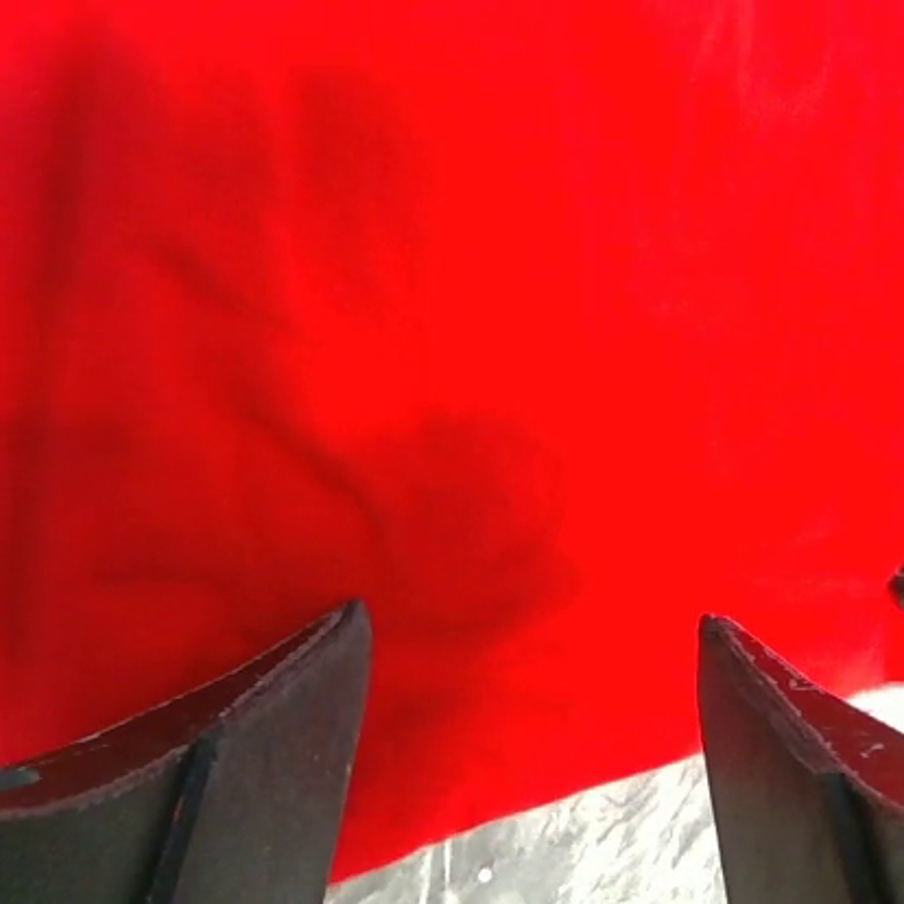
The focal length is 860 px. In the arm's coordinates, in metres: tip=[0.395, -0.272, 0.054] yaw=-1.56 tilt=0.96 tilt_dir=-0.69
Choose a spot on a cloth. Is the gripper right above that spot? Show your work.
Cloth: at (555, 332)
Going straight down, the gripper lands at: (424, 590)
Offset right in the picture ≈ 0.032 m
Offset up in the picture ≈ 0.052 m
Picture right, in the arm's axes = (cos(yaw), sin(yaw)) = (cos(-1.56), sin(-1.56)) = (0.011, -1.000)
Picture up, in the arm's axes = (-sin(yaw), cos(yaw)) = (1.000, 0.011)
Move = offset right · picture right + offset up · picture up = 0.032 · (0.011, -1.000) + 0.052 · (1.000, 0.011) = (0.052, -0.031) m
Goal = tip + move = (0.395, -0.272) + (0.052, -0.031) = (0.447, -0.303) m
Distance to move = √(0.052² + (-0.031)²) = 0.061 m
Lined up (within 0.02 m)? 0.061 ≥ 0.02, so no
